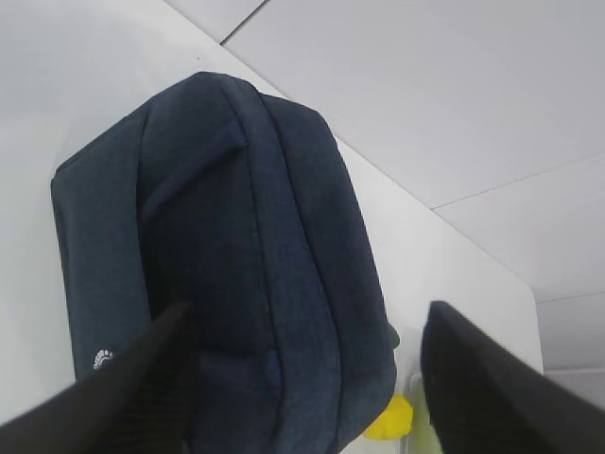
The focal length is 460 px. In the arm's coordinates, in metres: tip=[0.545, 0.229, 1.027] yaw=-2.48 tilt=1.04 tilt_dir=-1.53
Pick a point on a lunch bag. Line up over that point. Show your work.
Lunch bag: pixel (247, 256)
Spot straight below the gripper: (9, 378)
Offset right in the image ≈ 0.038 m
Offset up in the image ≈ 0.048 m
Image right, in the arm's axes = (cos(yaw), sin(yaw)) = (cos(-2.48), sin(-2.48)) = (-0.789, -0.614)
Image up, in the arm's axes = (-sin(yaw), cos(yaw)) = (0.614, -0.789)
Move = offset right × image right + offset up × image up = 0.038 × (-0.789, -0.614) + 0.048 × (0.614, -0.789) = (-0.001, -0.061) m
Goal = tip + move = (0.545, 0.229) + (-0.001, -0.061) = (0.544, 0.168) m
Length of the move = √((-0.001)² + (-0.061)²) = 0.061 m
Lined up before moving (within 0.02 m)? 0.061 ≥ 0.02, so no
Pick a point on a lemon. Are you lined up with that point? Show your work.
Lemon: pixel (392, 418)
Spot straight below the gripper: (9, 378)
Offset right in the image ≈ 0.345 m
Offset up in the image ≈ -0.022 m
Image right, in the arm's axes = (cos(yaw), sin(yaw)) = (cos(-2.48), sin(-2.48)) = (-0.789, -0.614)
Image up, in the arm's axes = (-sin(yaw), cos(yaw)) = (0.614, -0.789)
Move = offset right × image right + offset up × image up = 0.345 × (-0.789, -0.614) + (-0.022) × (0.614, -0.789) = (-0.286, -0.194) m
Goal = tip + move = (0.545, 0.229) + (-0.286, -0.194) = (0.259, 0.035) m
Length of the move = √((-0.286)² + (-0.194)²) = 0.346 m
Lined up (within 0.02 m)? 0.346 ≥ 0.02, so no
